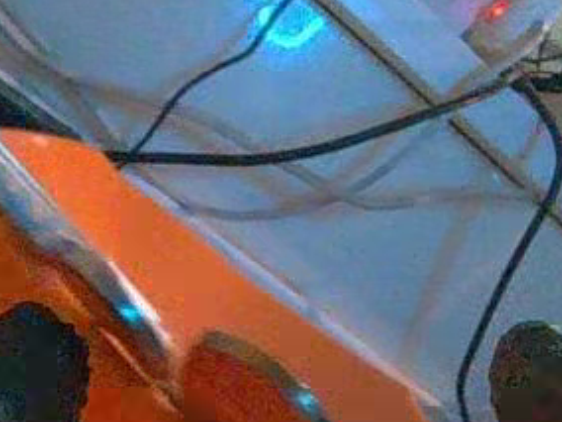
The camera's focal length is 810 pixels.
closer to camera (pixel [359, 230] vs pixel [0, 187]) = Pixel [0, 187]
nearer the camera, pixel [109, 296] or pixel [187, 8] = Pixel [109, 296]
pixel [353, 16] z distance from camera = 0.509 metres
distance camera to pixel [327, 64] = 0.520 metres
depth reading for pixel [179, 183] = 0.528 metres
